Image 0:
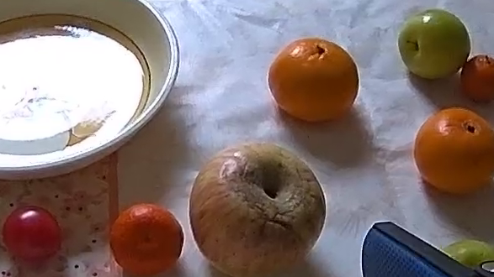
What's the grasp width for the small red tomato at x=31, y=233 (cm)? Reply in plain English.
The true width of the small red tomato at x=31, y=233 is 3.4 cm.
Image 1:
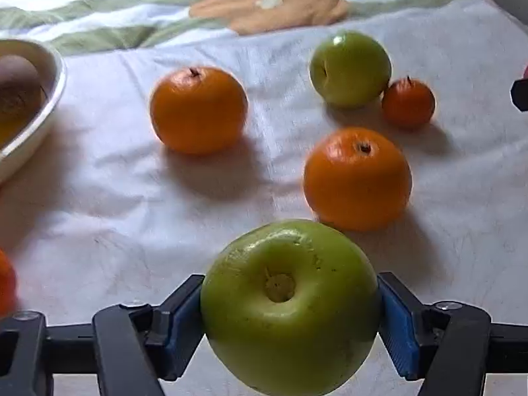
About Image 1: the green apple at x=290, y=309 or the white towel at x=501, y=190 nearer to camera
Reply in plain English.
Between the green apple at x=290, y=309 and the white towel at x=501, y=190, the lens is nearest to the green apple.
